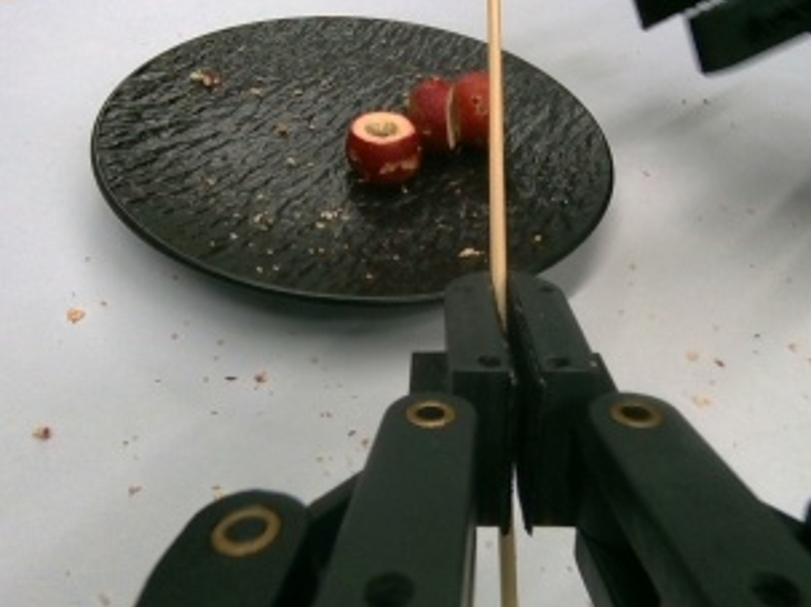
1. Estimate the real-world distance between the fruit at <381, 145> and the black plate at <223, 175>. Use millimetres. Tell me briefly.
Roughly 62 mm in a straight line.
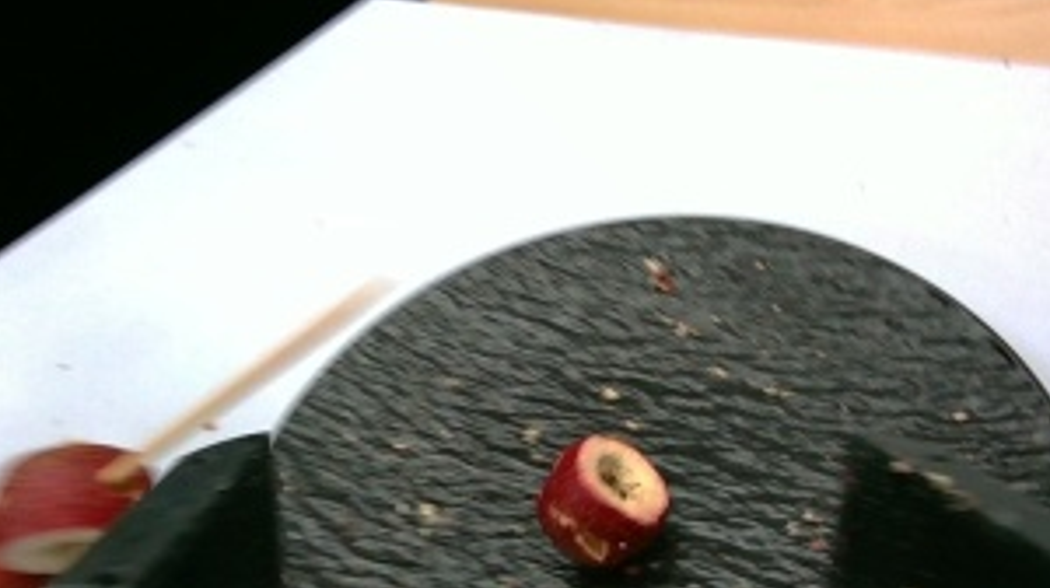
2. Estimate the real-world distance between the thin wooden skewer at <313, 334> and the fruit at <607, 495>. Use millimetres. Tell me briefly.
Roughly 165 mm in a straight line.
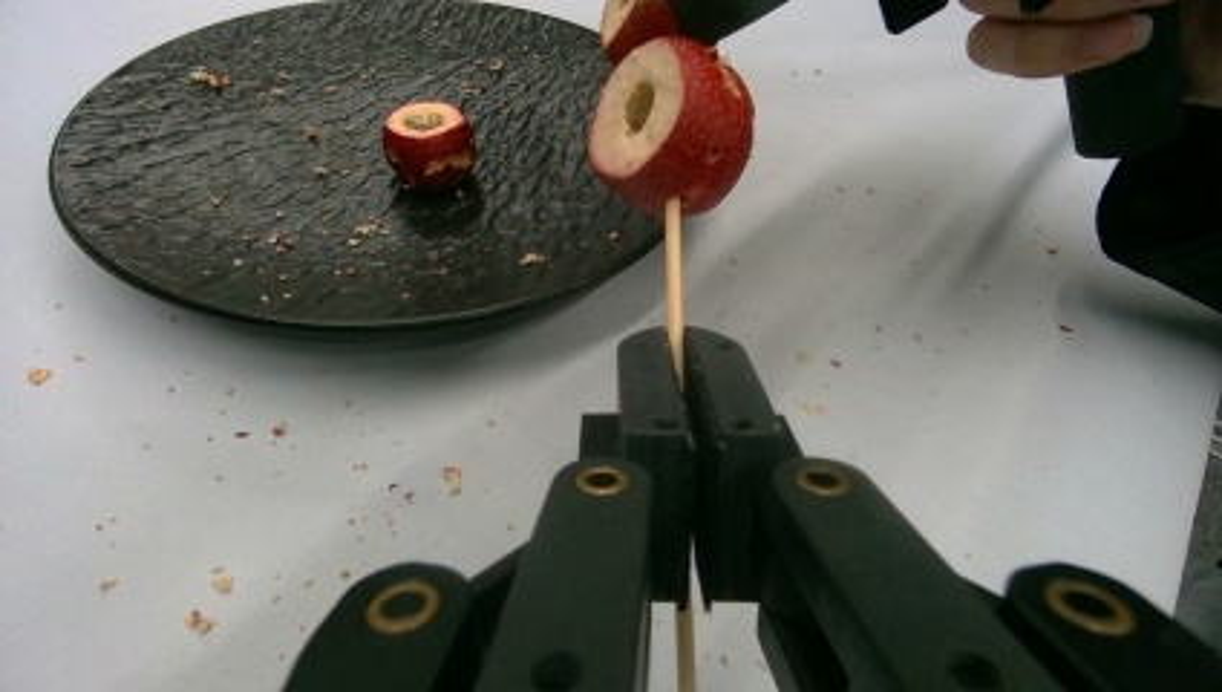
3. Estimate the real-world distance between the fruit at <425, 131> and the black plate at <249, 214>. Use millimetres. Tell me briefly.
Roughly 59 mm in a straight line.
